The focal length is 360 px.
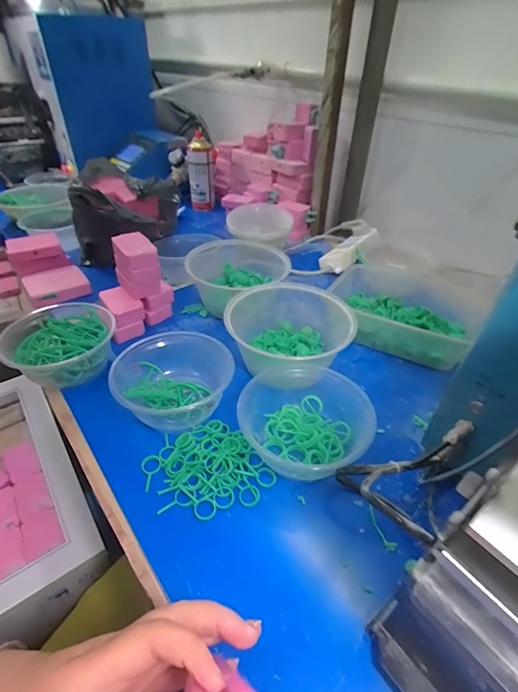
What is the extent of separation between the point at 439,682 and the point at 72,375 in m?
0.441

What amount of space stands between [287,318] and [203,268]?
0.186m

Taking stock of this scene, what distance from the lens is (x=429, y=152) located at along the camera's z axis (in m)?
0.716

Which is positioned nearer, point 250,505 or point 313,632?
point 313,632

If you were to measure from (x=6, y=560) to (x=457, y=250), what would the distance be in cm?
99.2

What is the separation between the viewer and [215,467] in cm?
36.8

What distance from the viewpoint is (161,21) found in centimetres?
96.7

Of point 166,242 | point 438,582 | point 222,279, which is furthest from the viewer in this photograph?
point 166,242

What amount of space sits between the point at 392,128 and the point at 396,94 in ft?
0.183

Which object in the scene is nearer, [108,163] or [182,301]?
[182,301]

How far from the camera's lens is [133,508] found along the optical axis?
0.344m

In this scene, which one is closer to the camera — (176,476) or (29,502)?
(176,476)

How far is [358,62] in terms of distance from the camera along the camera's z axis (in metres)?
0.676

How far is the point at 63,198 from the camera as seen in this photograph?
2.751 ft

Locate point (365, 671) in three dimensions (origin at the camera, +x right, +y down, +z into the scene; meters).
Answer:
(0.075, 0.230, 0.256)

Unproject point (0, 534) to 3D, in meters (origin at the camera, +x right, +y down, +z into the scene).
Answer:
(-0.346, 0.252, 0.487)

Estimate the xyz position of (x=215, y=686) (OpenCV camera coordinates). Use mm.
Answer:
(-21, 165, 175)

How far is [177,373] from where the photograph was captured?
467mm

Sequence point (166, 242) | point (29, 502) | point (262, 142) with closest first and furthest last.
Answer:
point (29, 502) < point (166, 242) < point (262, 142)

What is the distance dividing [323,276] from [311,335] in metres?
0.200

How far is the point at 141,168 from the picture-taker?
3.208 feet

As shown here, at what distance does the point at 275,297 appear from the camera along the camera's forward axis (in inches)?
21.31

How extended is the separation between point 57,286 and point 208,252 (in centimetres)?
27.8
